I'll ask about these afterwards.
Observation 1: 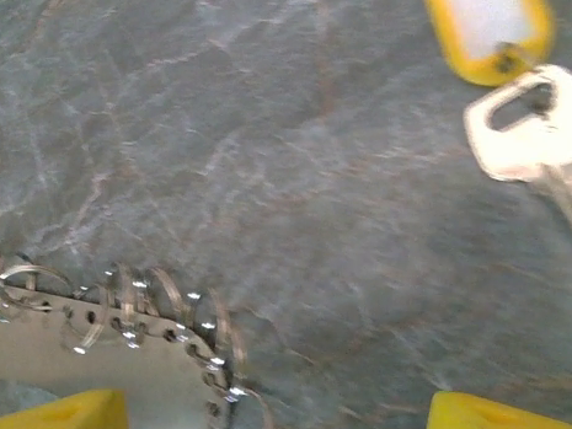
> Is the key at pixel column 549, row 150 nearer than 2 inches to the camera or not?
No
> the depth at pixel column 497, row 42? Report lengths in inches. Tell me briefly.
4.2 inches from the camera.
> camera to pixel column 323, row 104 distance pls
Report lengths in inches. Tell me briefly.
Pixel column 323, row 104 sits about 5.0 inches away.
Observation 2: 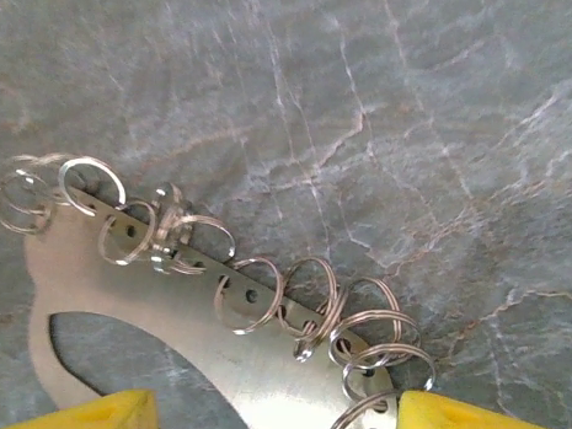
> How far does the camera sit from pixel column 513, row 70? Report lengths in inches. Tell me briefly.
I'd estimate 4.5 inches.
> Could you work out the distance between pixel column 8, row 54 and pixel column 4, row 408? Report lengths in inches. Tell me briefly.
The distance is about 5.7 inches.
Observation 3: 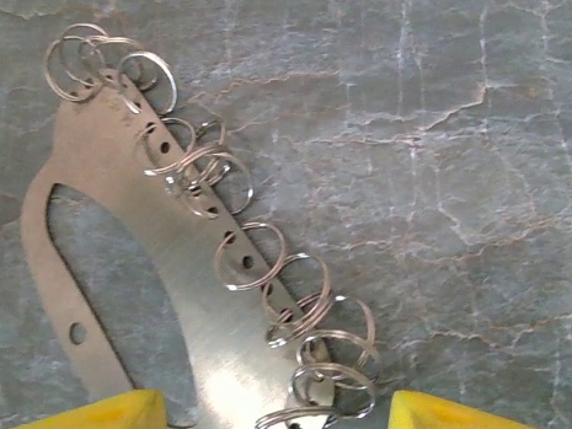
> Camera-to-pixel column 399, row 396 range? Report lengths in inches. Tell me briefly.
I'd estimate 3.5 inches.
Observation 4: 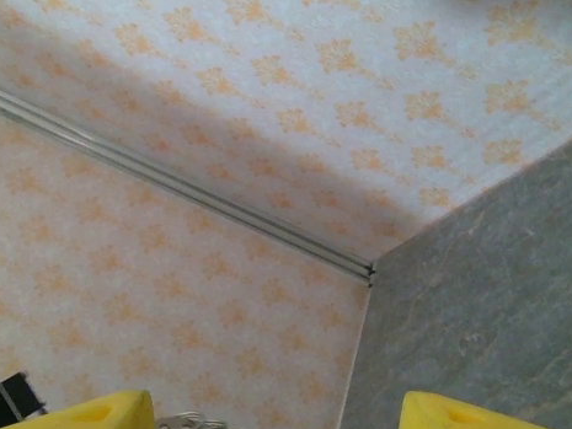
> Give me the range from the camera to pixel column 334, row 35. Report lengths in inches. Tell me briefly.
It's 22.0 inches away.
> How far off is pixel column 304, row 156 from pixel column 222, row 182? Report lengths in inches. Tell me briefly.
Somewhere around 8.0 inches.
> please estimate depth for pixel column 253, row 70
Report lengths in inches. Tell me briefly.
Close to 25.2 inches.
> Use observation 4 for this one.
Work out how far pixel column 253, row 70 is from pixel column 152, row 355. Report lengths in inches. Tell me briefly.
Roughly 19.3 inches in a straight line.
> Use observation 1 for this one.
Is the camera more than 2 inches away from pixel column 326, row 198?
Yes
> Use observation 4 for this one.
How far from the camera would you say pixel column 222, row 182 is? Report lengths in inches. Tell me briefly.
Approximately 35.4 inches.
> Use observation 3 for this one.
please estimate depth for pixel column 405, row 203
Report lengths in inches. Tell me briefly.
The depth is 5.2 inches.
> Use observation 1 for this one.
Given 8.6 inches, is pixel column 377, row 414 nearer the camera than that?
Yes
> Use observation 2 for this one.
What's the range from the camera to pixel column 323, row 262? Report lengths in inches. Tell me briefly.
Somewhere near 5.0 inches.
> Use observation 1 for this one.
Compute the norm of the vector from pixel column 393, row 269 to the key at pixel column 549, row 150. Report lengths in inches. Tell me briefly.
Straight line: 1.7 inches.
